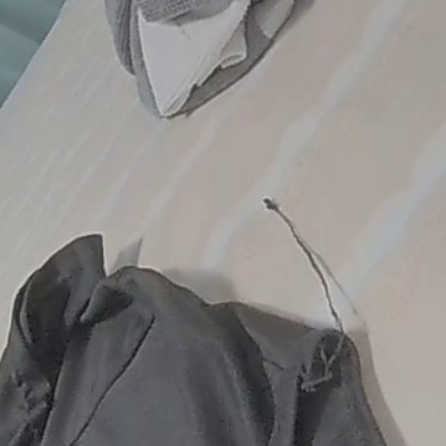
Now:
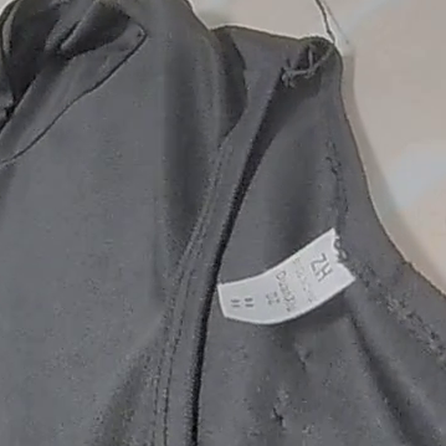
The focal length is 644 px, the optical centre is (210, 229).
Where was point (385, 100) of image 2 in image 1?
[408, 389]
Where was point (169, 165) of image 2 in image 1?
out of view
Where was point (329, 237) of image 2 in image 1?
out of view
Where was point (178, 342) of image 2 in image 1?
out of view
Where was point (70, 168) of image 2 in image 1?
out of view
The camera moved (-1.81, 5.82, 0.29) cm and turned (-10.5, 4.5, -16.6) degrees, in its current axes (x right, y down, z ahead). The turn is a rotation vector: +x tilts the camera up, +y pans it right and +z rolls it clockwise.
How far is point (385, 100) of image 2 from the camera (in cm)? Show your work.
In image 1: (408, 389)
Lens distortion: too large to triangulate
Depth by eye ≈ 17.0 cm
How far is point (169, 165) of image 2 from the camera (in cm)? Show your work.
In image 1: out of view, so can't triangulate
Depth by eye ≈ 19.4 cm
